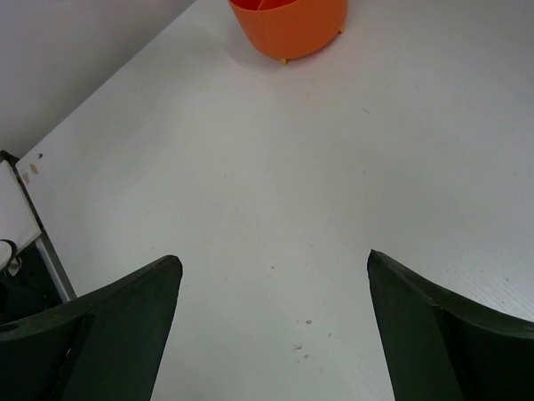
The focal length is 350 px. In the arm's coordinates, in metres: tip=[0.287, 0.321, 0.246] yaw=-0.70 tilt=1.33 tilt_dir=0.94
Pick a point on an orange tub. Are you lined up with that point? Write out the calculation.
Orange tub: pixel (287, 30)
Where the gripper would land if it went straight down: (345, 329)
Gap right in the picture ≈ -0.030 m
Gap up in the picture ≈ 0.334 m
Picture right, in the arm's axes = (cos(yaw), sin(yaw)) = (cos(-0.70), sin(-0.70)) = (0.765, -0.644)
Picture up, in the arm's axes = (-sin(yaw), cos(yaw)) = (0.644, 0.765)
Move = gap right · picture right + gap up · picture up = -0.030 · (0.765, -0.644) + 0.334 · (0.644, 0.765) = (0.192, 0.275) m
Target = tip + move = (0.287, 0.321) + (0.192, 0.275) = (0.479, 0.596) m
Distance to move = √(0.192² + 0.275²) = 0.335 m
Lined up (within 0.02 m)? 0.335 ≥ 0.02, so no
